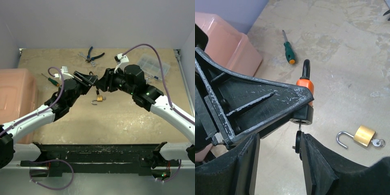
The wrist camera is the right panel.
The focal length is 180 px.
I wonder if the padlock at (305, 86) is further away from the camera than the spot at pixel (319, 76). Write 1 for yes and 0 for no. 0
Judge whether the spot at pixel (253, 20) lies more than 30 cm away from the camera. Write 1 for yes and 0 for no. 1
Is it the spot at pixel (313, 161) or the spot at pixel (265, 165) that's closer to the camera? the spot at pixel (313, 161)
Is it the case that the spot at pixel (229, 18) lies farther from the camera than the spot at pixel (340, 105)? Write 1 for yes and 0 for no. 1
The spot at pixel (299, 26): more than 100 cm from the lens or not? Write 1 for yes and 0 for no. 0
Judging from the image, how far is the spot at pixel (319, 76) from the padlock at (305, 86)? about 30.9 cm
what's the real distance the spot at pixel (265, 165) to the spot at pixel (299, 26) about 44.2 cm
